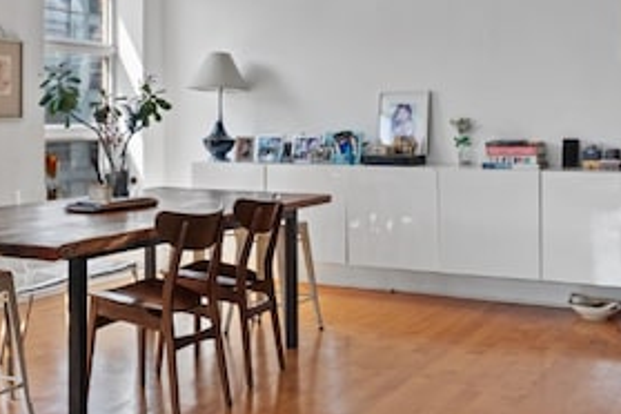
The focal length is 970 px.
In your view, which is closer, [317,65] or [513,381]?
[513,381]

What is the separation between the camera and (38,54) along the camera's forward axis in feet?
20.5

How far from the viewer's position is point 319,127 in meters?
7.15

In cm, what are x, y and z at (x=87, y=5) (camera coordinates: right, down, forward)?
(-168, -153, 713)

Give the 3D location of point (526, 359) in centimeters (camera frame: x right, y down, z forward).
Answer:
(104, 74, 509)

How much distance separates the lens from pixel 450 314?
20.1 feet

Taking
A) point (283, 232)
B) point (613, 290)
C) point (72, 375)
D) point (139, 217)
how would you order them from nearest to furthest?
point (72, 375)
point (139, 217)
point (283, 232)
point (613, 290)

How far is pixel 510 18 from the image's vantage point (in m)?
6.51

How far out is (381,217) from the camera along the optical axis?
654 centimetres

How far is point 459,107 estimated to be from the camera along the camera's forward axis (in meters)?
6.69

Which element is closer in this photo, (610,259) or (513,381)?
(513,381)

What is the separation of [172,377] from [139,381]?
0.51 m

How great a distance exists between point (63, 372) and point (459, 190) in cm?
290

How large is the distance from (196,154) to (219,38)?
3.05 feet

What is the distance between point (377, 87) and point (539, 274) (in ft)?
5.61

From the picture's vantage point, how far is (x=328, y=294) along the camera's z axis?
22.1 feet

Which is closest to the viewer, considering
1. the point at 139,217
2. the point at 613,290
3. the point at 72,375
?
the point at 72,375

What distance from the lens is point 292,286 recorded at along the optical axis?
16.7ft

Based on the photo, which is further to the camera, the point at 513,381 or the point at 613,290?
the point at 613,290

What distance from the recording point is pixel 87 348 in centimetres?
359

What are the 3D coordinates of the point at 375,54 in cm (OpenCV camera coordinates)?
(45, -108, 693)

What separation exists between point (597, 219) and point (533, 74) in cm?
107

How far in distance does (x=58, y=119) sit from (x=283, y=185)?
1.69 meters
